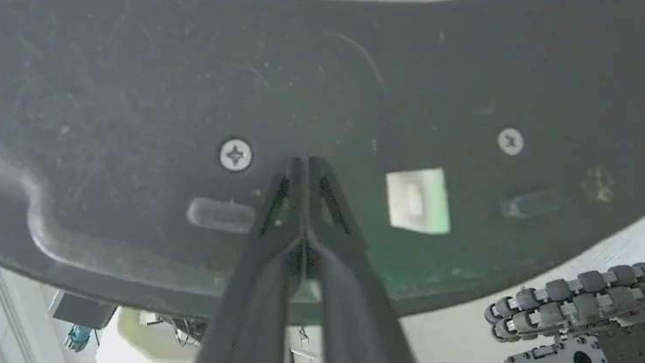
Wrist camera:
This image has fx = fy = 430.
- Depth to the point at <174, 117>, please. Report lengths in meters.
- 0.130 meters
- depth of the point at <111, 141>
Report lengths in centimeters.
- 12.4 centimeters
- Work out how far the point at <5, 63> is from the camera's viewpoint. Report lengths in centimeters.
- 12.0 centimeters
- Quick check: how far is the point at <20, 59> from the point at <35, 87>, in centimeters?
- 1.0 centimeters
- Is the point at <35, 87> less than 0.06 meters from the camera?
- no
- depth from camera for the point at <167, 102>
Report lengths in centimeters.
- 13.1 centimeters
